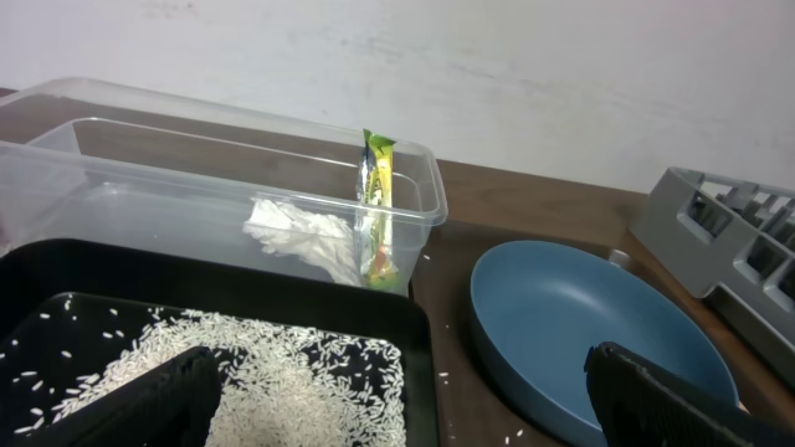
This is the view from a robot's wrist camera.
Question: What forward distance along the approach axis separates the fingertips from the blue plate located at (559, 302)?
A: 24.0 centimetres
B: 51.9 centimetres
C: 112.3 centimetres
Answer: A

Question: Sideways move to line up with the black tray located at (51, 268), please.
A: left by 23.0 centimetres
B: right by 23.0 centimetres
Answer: A

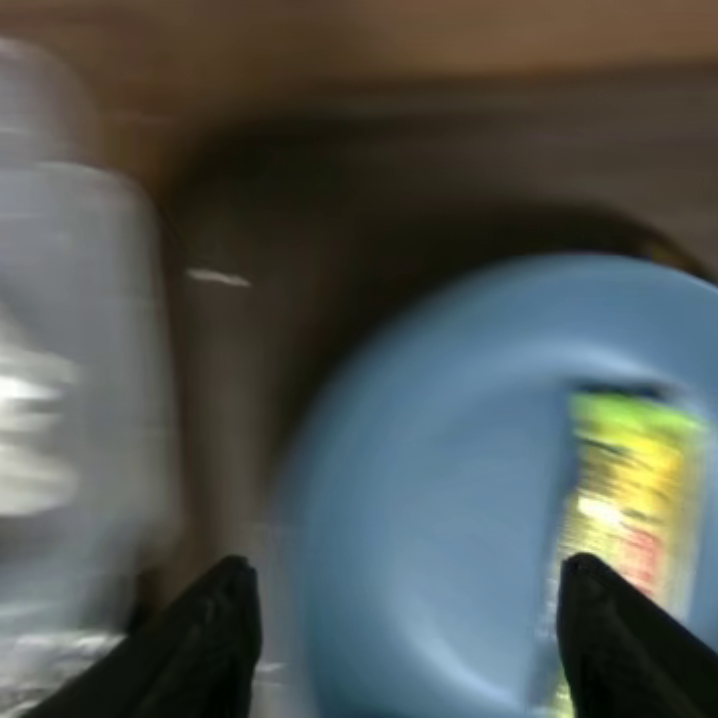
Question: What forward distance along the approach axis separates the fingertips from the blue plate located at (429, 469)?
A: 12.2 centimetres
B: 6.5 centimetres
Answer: A

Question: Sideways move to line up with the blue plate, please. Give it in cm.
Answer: right by 1.0 centimetres

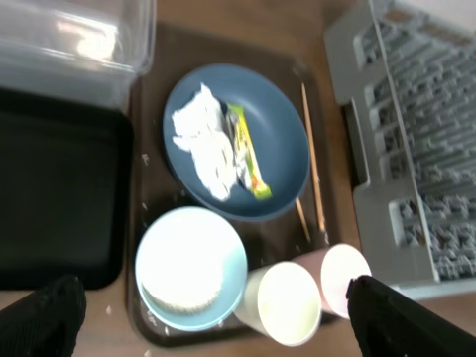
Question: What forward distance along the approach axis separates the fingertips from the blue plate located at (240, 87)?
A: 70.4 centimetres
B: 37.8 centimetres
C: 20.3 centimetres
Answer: B

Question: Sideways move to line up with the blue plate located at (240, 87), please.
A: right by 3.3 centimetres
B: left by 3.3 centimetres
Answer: A

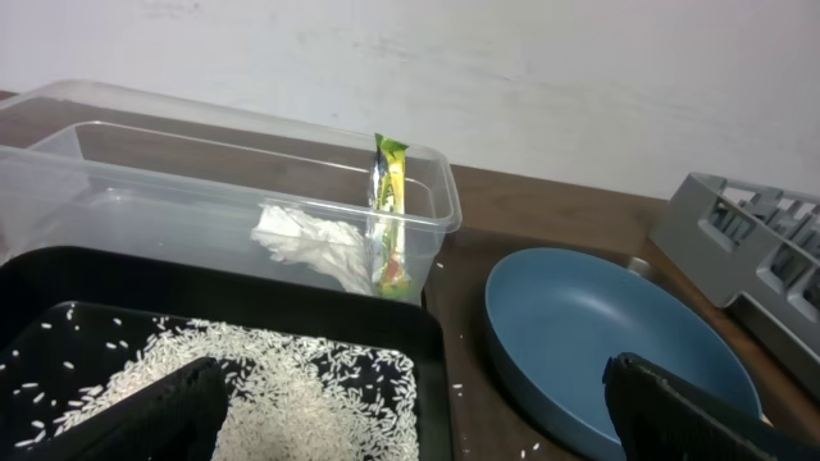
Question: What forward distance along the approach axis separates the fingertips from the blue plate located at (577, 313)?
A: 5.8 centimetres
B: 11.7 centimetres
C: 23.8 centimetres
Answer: C

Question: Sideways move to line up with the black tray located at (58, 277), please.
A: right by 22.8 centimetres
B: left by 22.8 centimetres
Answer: B

